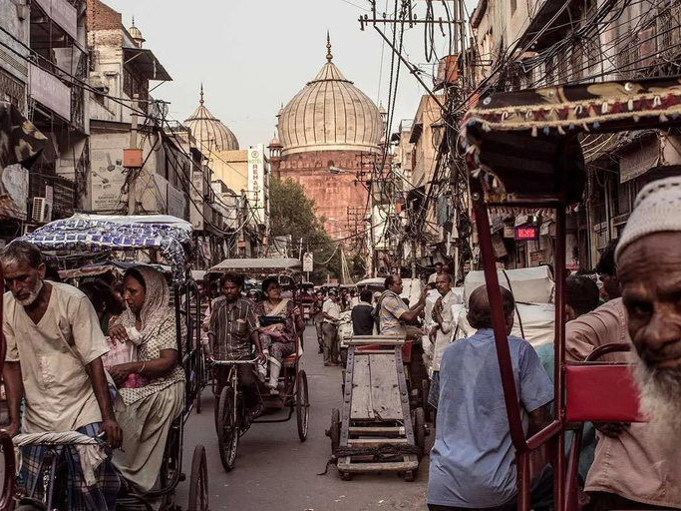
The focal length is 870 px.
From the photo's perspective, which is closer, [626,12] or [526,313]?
[526,313]

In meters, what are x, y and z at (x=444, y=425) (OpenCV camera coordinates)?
(0.51, 0.83, 4.25)

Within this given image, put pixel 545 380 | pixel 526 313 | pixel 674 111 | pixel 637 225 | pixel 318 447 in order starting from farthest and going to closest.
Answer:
pixel 318 447, pixel 526 313, pixel 545 380, pixel 674 111, pixel 637 225

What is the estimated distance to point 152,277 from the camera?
6.12 metres

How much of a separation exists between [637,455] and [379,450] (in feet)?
16.5

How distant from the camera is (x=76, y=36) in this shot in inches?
1062

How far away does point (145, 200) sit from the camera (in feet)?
105

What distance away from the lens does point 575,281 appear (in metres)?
5.80

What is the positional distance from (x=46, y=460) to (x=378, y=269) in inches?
2580

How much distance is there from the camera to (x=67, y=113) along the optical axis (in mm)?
25071

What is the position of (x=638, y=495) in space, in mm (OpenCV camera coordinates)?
(1171, 942, 3407)

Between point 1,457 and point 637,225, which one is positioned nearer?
point 637,225

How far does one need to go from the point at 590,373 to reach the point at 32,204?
20.3 metres

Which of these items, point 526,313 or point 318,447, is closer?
point 526,313

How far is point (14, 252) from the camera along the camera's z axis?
438 centimetres

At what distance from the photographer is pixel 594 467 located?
363 centimetres

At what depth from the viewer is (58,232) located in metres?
6.84

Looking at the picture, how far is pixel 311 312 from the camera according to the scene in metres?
35.9

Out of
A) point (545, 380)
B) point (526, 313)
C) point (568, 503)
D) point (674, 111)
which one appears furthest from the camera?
point (526, 313)

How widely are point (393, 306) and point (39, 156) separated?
864 cm

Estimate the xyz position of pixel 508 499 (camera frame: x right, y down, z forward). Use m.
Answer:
(0.78, 1.14, 4.07)

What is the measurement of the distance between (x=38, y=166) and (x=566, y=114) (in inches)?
903

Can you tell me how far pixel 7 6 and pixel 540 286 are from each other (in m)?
16.2
